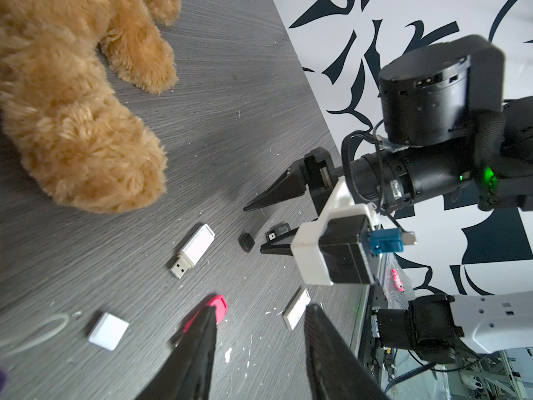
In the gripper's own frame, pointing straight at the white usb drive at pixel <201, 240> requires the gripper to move down.
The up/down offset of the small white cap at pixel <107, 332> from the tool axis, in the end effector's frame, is 55 mm down.
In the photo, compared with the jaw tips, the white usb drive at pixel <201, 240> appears higher.
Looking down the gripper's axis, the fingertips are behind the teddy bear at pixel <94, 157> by 46 mm.
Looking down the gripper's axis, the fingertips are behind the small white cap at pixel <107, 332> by 30 mm.
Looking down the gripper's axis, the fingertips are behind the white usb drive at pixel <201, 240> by 111 mm.
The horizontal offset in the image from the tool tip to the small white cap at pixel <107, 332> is 98 mm to the left.
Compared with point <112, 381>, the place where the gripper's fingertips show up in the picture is higher.
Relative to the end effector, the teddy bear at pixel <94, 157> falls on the left.
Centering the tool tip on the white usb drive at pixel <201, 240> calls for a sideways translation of 54 mm to the left.
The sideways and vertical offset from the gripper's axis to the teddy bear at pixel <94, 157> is 83 mm to the left and 52 mm up.
